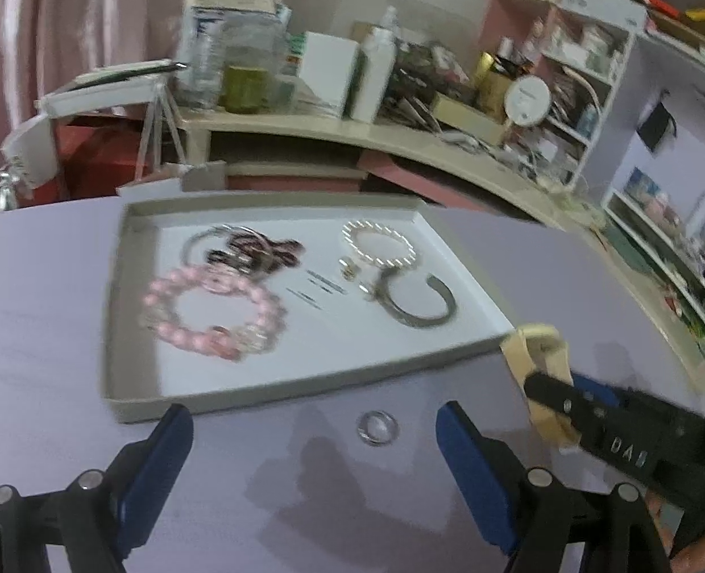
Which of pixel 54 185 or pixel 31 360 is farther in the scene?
pixel 54 185

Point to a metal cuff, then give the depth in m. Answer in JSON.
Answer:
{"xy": [422, 301], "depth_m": 0.289}

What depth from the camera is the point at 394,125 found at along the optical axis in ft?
2.646

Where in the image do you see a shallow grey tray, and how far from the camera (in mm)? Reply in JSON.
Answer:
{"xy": [294, 389], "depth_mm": 181}

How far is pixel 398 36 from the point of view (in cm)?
78.4

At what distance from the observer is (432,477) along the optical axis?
176mm

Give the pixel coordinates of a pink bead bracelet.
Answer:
[215, 315]

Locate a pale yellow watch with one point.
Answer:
(539, 366)

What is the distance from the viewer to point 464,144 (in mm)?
854

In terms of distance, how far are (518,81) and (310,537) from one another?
1170 millimetres

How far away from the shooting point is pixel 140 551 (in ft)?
0.337

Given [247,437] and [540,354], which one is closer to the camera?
[247,437]

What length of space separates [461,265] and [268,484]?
263 mm

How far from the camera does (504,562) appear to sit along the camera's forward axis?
0.463 feet

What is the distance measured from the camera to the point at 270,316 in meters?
0.227

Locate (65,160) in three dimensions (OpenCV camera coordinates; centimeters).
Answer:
(-49.9, -24.3, 43.7)

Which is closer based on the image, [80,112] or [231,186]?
[80,112]

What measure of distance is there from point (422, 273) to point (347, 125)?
509 millimetres

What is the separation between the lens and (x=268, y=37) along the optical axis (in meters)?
0.558

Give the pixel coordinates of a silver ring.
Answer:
(377,427)

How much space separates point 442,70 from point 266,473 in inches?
44.16

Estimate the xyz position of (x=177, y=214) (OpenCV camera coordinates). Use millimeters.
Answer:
(-151, -66, 275)

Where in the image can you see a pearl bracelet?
(377, 244)
